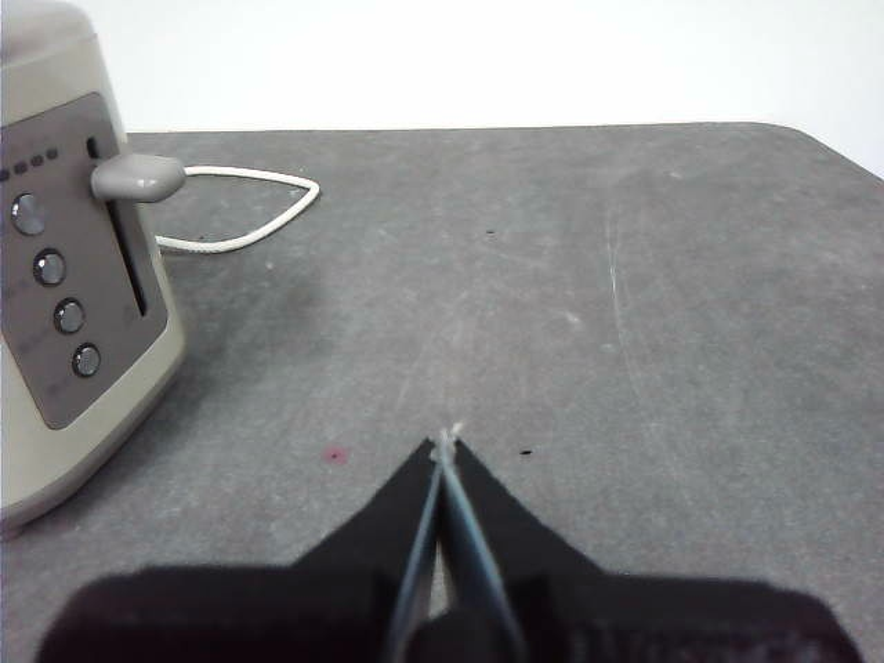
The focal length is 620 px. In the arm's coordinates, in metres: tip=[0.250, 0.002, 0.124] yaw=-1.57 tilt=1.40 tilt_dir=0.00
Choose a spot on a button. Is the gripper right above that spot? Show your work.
Button: at (136, 178)
Going straight down, the gripper lands: below the picture
Offset right in the picture ≈ -0.123 m
Offset up in the picture ≈ 0.138 m
Picture right, in the arm's axes = (cos(yaw), sin(yaw)) = (cos(-1.57), sin(-1.57)) = (0.001, -1.000)
Picture up, in the arm's axes = (-sin(yaw), cos(yaw)) = (1.000, 0.001)
Move = offset right × picture right + offset up × picture up = -0.123 × (0.001, -1.000) + 0.138 × (1.000, 0.001) = (0.138, 0.123) m
Goal = tip + move = (0.250, 0.002) + (0.138, 0.123) = (0.388, 0.125) m
Distance to move = √(0.138² + 0.123²) = 0.185 m
Lined up (within 0.02 m)? 0.185 ≥ 0.02, so no
